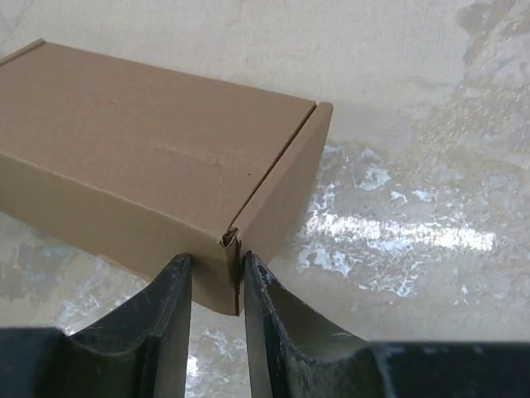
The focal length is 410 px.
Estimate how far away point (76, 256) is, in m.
0.27
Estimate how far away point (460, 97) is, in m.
0.22
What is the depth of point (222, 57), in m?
0.26
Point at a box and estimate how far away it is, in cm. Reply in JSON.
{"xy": [142, 163], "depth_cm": 15.8}
